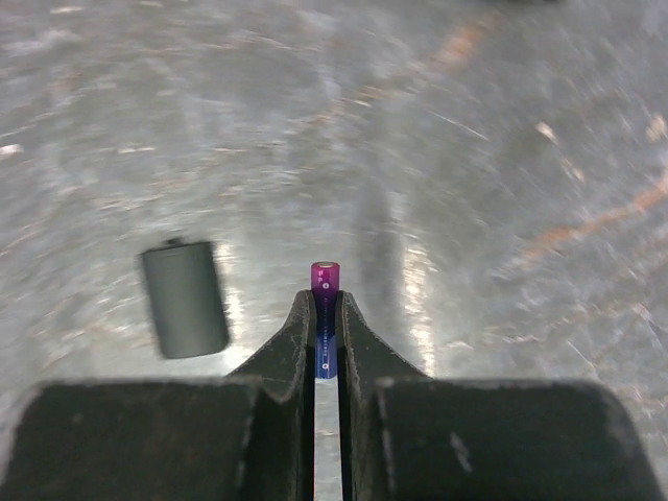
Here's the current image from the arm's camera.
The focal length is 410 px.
Please tell me the depth of pixel column 305, row 223 as seen from the camera.
1. 343 mm
2. 1006 mm
3. 587 mm
4. 200 mm
4. 200 mm

Less than 14 mm from the camera: is that where pixel column 159, row 457 is?
1. No
2. Yes
1. No

What's the length of the vector from pixel column 333, row 116 to pixel column 609, row 380?
1. 118 mm
2. 76 mm
3. 49 mm
4. 184 mm
4. 184 mm

Distance of pixel column 640, row 343 from camera < 300 mm?
1. No
2. Yes
2. Yes

How far away from the viewer does pixel column 453, row 293 sit?
1. 65 mm
2. 94 mm
3. 137 mm
4. 198 mm
4. 198 mm

